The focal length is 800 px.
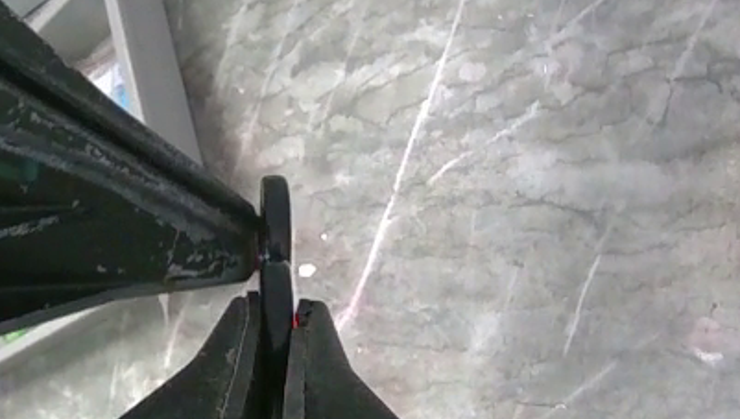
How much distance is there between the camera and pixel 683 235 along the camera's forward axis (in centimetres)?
22.4

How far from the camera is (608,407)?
0.773ft

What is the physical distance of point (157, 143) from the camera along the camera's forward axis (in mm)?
153

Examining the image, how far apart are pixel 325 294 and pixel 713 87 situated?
0.150m

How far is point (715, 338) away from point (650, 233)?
33mm

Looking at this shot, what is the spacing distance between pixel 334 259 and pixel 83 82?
6.38 inches

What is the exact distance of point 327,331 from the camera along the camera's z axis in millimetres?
121

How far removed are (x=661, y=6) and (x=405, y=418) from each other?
0.154 m

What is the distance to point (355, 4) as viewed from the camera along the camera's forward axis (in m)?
0.296

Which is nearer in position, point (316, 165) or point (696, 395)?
point (696, 395)

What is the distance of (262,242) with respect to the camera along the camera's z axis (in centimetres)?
16.0

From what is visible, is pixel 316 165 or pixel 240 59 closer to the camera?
pixel 316 165

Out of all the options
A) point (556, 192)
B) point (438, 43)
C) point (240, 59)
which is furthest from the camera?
point (240, 59)

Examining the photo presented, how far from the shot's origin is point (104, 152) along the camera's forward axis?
143 millimetres

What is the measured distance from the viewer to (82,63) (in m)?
0.396

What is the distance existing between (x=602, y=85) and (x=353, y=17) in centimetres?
10.0

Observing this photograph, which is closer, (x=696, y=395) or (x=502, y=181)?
(x=696, y=395)

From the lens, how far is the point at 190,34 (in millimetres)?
353

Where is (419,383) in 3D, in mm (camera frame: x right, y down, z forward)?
(16, 59, 275)

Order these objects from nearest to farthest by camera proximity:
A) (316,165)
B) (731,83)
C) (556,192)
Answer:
(731,83) → (556,192) → (316,165)

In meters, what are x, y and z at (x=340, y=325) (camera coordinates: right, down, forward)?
(-0.012, 0.043, 0.296)

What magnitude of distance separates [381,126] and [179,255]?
141 millimetres

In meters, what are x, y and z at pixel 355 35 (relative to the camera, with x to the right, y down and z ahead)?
(-0.006, -0.064, 0.296)
